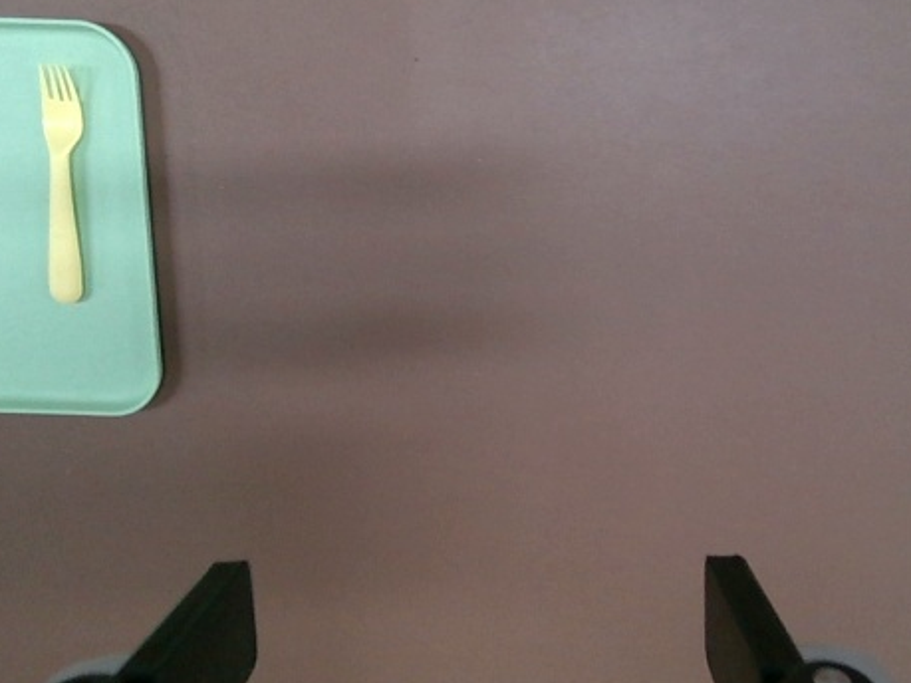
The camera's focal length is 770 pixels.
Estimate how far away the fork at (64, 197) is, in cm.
50.8
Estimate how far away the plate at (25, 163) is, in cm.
53.0
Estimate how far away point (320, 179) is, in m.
0.51
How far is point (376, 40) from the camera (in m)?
0.49
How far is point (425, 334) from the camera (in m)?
0.53
